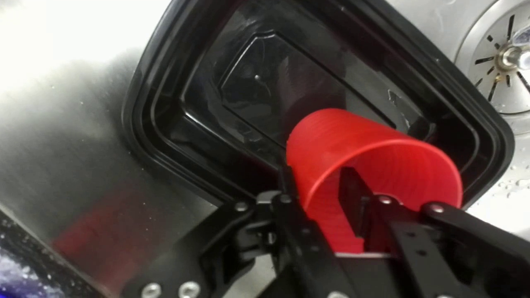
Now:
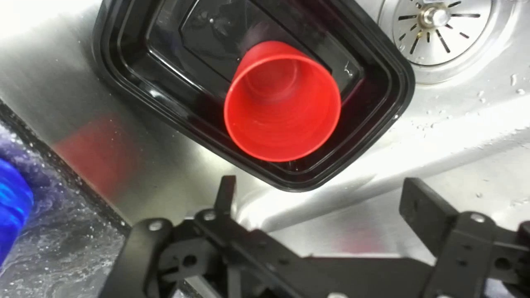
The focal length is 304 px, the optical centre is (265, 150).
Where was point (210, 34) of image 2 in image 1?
[255, 92]
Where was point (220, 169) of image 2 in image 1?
hidden
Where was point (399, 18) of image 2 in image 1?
[476, 62]
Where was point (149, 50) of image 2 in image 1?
[185, 113]
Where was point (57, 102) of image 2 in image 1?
[83, 196]
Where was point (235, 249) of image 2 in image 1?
on the gripper
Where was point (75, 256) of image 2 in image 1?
out of view
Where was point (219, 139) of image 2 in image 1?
hidden
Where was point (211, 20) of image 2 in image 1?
[256, 76]
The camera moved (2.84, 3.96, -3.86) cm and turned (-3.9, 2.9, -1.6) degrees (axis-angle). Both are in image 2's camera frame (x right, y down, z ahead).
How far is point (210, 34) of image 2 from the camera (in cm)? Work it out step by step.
Match in image 1: (255, 92)
Lens distortion: small
Corrected for the turn = (255, 92) rotated by (3.9, -2.9, 1.6) degrees = (241, 70)
Disparity in y = 70 - 34 = 36 px
Pixels from centre = 70 - 150 = -80 px
Depth = (focal length × move down - pixels from centre × move ahead) / disparity = (304 × 3.96 - (-80) × (-3.86)) / 36 = (1203.84 - 308.8) / 36 = 895.04 / 36 = 24.9 cm
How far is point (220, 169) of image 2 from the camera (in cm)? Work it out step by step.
Match in image 1: hidden, so can't triangulate
Depth by eye ≈ 32.8 cm
